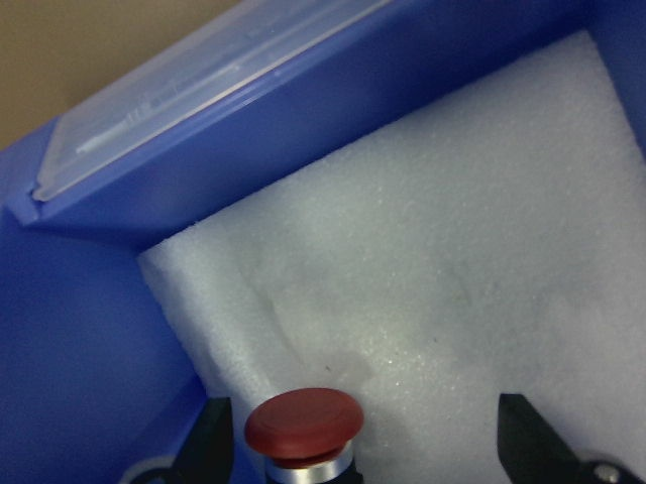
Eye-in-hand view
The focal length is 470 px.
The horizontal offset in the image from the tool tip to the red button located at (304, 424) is 0.019 metres to the left.
